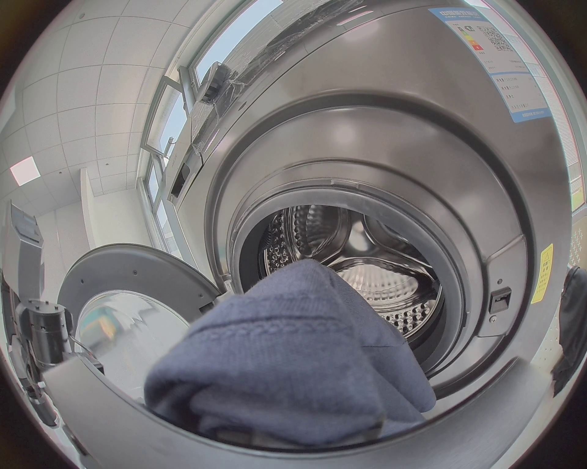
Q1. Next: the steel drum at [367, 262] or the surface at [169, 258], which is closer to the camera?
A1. The nearer one is the surface at [169, 258].

